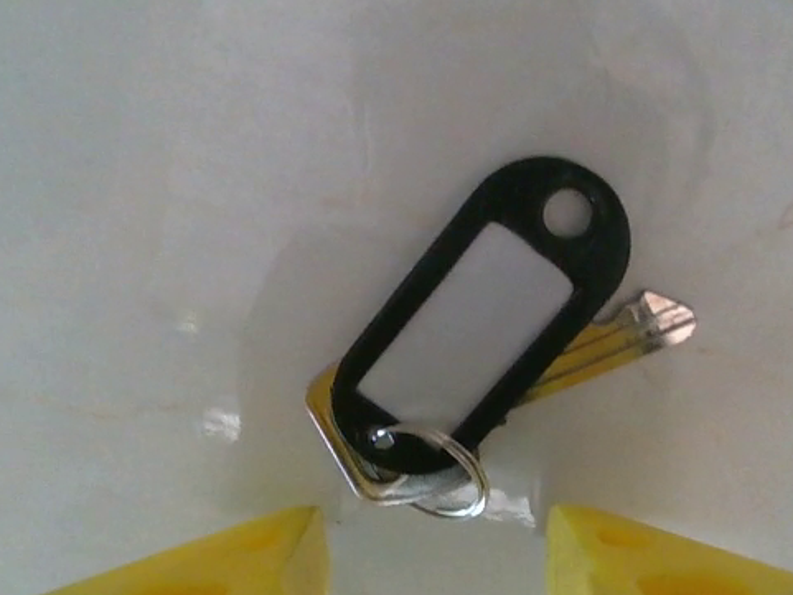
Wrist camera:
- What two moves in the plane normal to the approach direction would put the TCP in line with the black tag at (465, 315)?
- The move is 0.4 centimetres right and 3.2 centimetres up.
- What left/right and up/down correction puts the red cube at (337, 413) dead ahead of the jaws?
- I'd need a view that shows the red cube, and this one doesn't.
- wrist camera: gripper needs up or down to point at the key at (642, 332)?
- The gripper should go up.
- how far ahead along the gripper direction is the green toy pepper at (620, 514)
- I don't see a green toy pepper.
